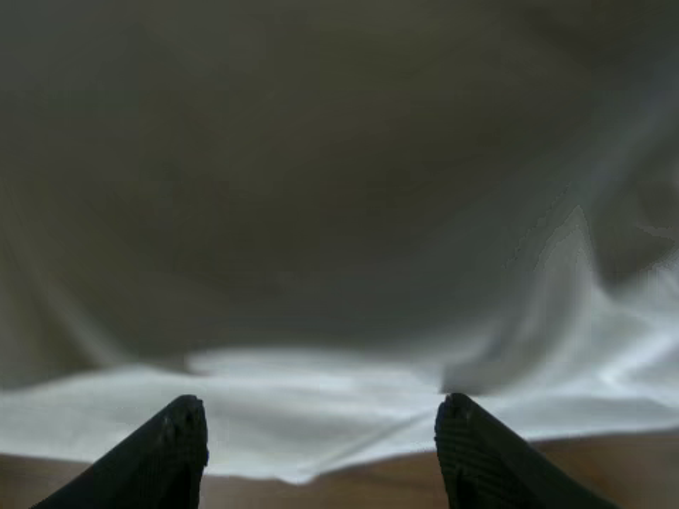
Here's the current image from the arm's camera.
[INFO] front-most of pixel [514, 455], pixel [440, 419]: pixel [514, 455]
[INFO] line length pixel [514, 455] to pixel [494, 489] (mm): 6
[INFO] depth to pixel [494, 489] (mm): 68
[INFO] distance from camera to pixel [132, 453] (mm): 66
